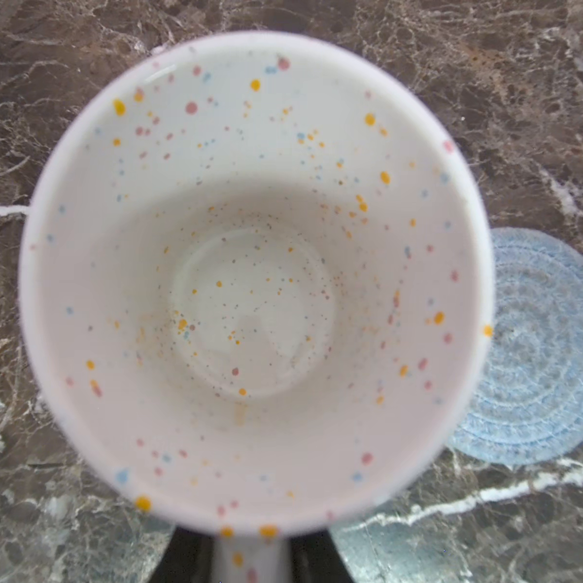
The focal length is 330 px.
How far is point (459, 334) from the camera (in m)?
0.062
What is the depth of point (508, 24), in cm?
17.3
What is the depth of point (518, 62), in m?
0.171
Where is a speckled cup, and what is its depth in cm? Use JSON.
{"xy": [256, 270], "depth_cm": 14.1}
